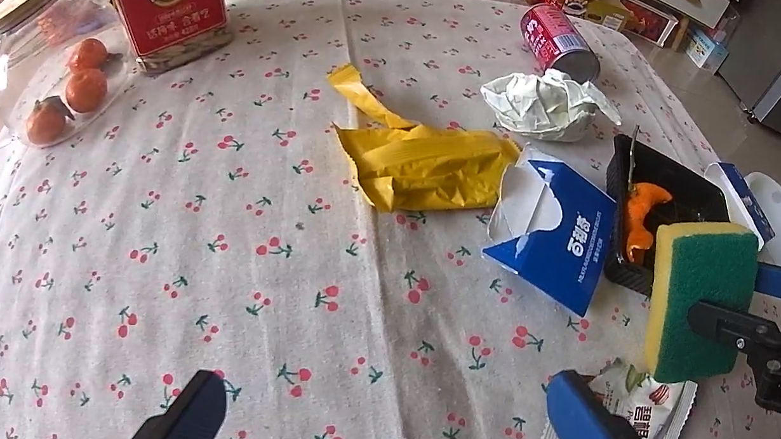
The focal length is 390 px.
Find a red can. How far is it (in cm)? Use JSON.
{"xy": [554, 40], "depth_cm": 26.6}
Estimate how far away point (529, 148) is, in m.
0.23
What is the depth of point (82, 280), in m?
0.18
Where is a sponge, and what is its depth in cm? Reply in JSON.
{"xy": [703, 260], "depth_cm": 14.8}
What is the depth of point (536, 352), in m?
0.19
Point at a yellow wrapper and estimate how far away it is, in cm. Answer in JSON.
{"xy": [406, 165], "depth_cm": 21.3}
